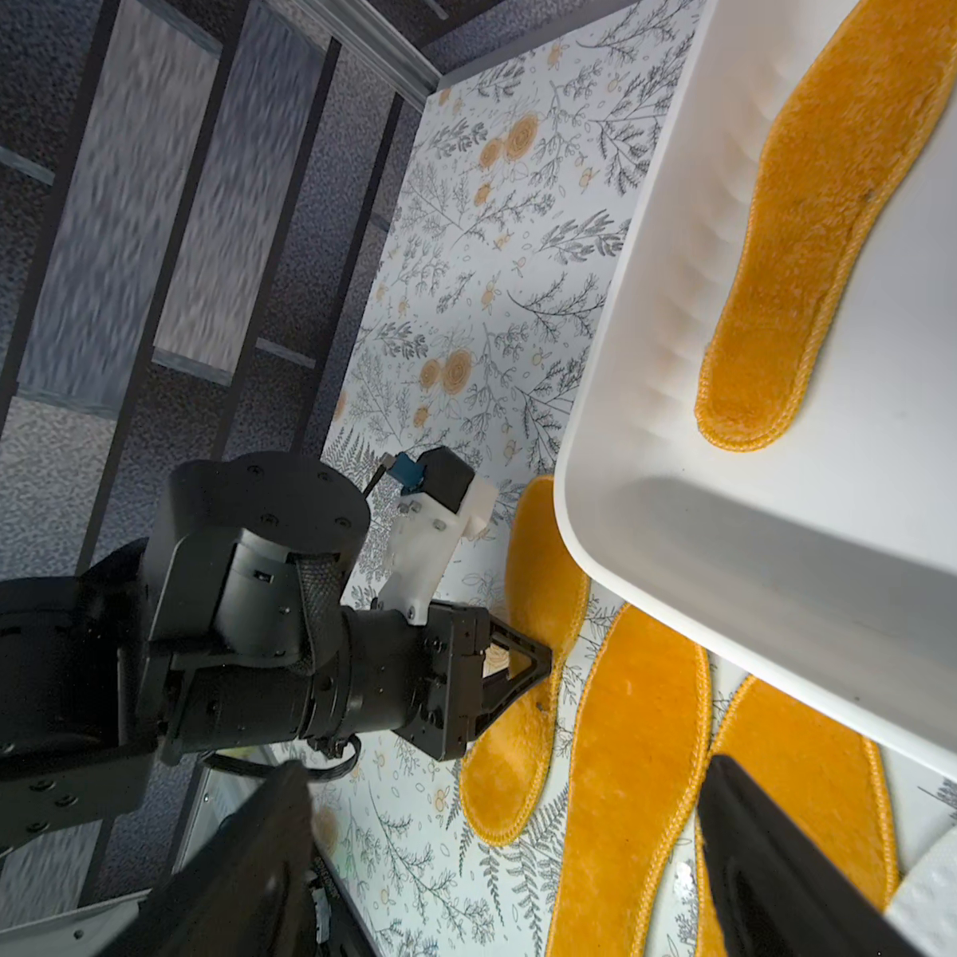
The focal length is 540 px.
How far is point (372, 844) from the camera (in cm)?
43.0
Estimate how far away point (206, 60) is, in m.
0.52
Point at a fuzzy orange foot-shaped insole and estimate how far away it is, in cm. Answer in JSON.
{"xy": [862, 111], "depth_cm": 26.6}
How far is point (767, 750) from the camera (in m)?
0.24
